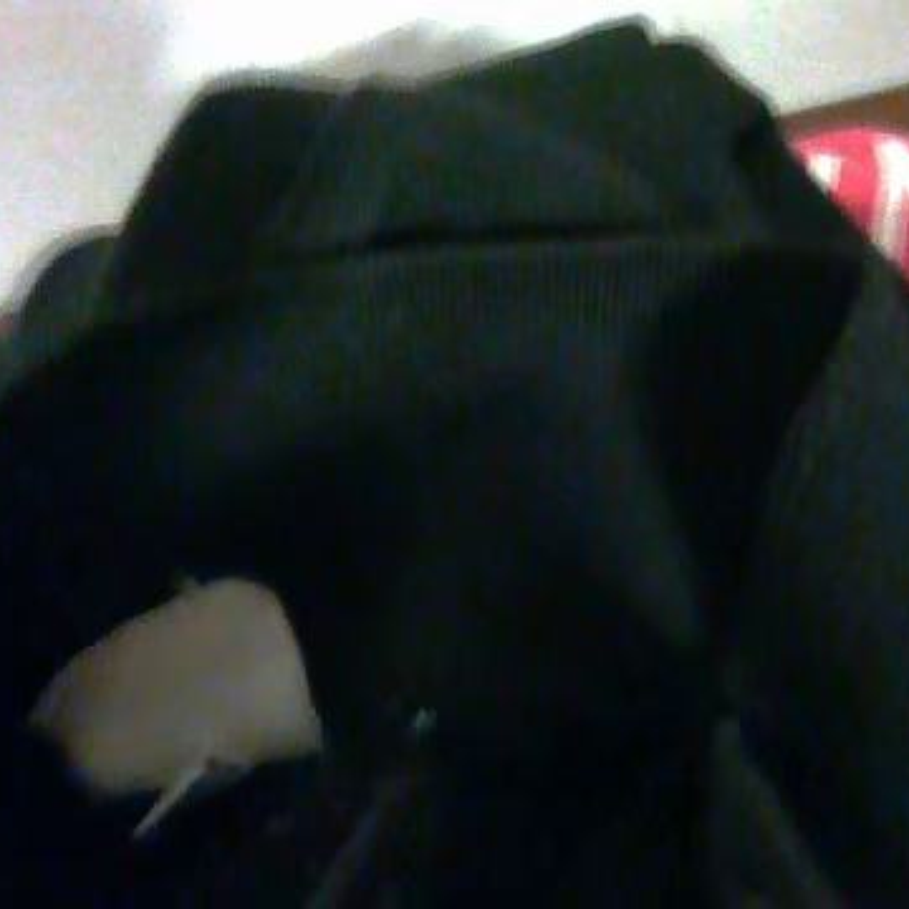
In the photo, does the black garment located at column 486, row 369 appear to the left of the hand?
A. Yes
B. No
A
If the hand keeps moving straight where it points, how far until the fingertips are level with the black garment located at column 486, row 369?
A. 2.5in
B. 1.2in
B
